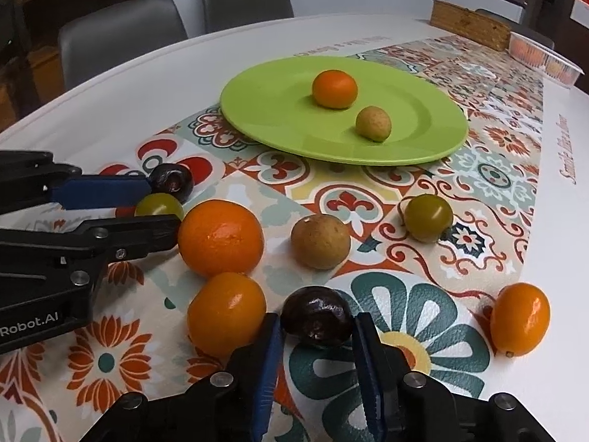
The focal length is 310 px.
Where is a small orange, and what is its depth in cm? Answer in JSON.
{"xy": [521, 319], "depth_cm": 11.6}
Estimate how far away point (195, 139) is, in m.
0.23
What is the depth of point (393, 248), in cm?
16.7
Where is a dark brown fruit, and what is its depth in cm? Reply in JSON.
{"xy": [317, 315], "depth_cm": 11.4}
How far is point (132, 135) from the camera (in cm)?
23.2
